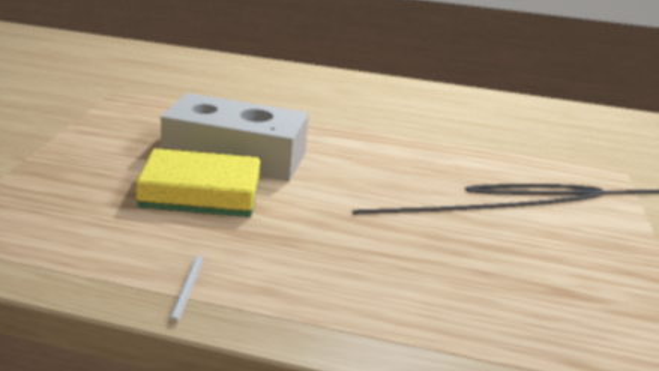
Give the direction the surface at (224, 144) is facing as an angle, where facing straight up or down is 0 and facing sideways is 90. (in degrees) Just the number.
90

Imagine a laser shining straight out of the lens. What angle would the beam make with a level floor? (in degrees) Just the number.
28

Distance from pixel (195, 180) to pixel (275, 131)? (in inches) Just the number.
4

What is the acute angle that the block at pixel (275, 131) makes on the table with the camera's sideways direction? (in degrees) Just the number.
11

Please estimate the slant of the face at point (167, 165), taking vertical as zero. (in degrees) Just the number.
90

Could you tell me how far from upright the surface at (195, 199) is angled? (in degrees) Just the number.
2

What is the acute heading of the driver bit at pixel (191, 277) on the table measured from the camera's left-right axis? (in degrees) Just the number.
86

